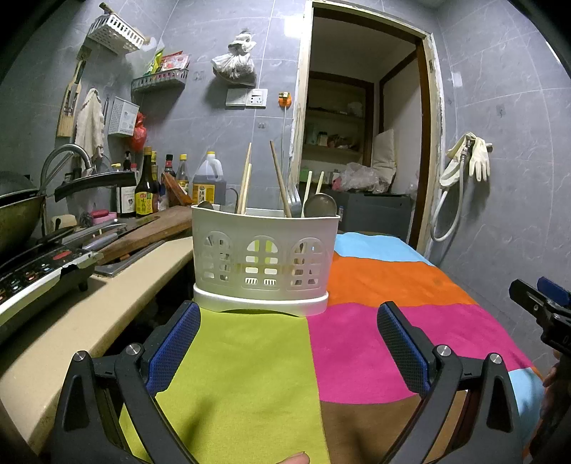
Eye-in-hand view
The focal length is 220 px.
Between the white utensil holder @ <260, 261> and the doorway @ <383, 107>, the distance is 2193 millimeters.
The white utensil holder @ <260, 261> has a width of 173 millimeters.
